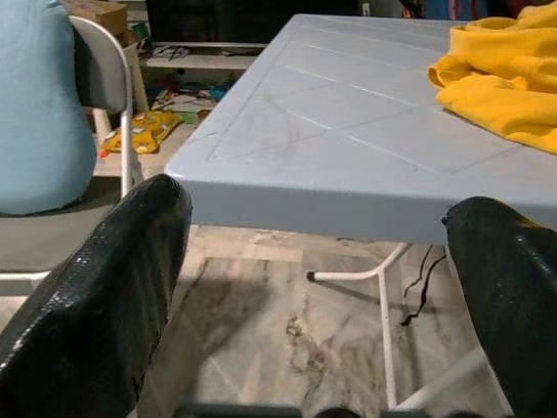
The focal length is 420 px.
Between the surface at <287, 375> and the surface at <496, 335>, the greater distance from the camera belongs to the surface at <287, 375>.
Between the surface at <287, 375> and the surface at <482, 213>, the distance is 39 inches.
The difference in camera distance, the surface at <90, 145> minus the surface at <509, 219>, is 30 inches.
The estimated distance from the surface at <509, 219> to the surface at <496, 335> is 1 inch.
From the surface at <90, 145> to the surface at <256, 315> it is 24 inches.
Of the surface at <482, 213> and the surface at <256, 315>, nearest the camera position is the surface at <482, 213>.
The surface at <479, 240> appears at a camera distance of 3 inches.
